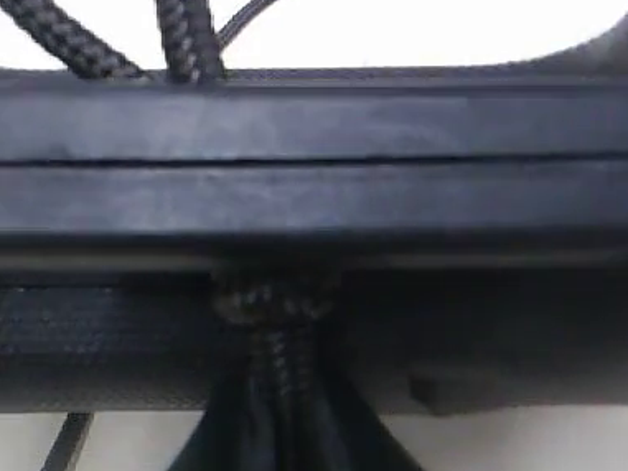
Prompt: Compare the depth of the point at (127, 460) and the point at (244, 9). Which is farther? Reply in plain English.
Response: The more distant is the point at (244, 9).

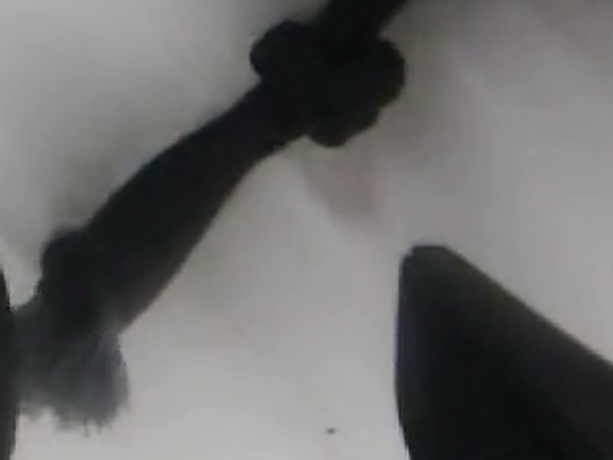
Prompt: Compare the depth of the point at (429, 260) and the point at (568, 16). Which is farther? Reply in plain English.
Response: The more distant is the point at (568, 16).

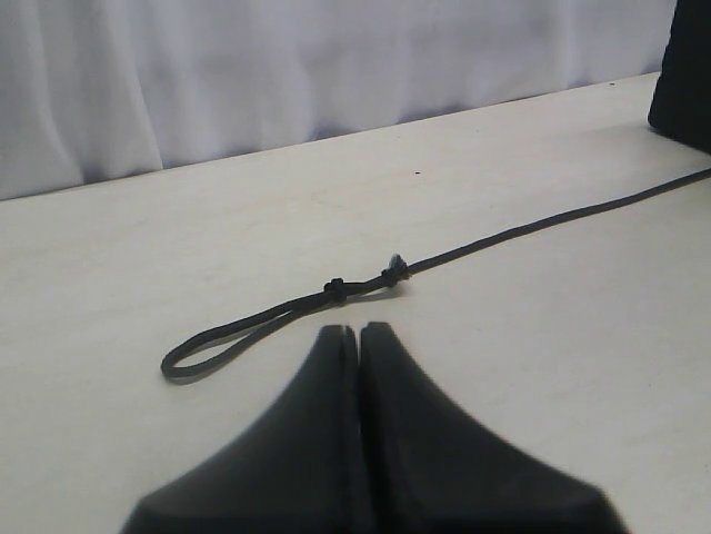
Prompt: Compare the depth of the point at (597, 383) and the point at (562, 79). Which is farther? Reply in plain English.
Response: The more distant is the point at (562, 79).

